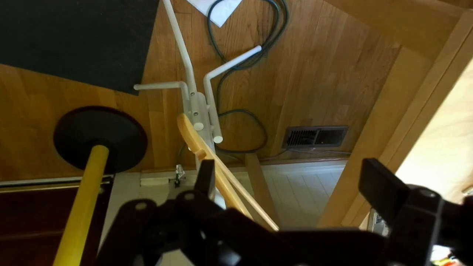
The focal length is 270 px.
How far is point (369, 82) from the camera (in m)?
1.200
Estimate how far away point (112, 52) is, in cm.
90.3
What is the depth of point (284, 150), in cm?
135.1
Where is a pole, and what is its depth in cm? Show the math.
Pixel: (68, 255)
Opposite edges: (73, 204), (93, 210)
Apparent size = √((93 − 73)² + (210 − 204)²) = 21 px
Real size ≈ 6.2 cm
Depth = focal length × real size / apparent size = 270 × 6.2 / 21 = 79.7 cm
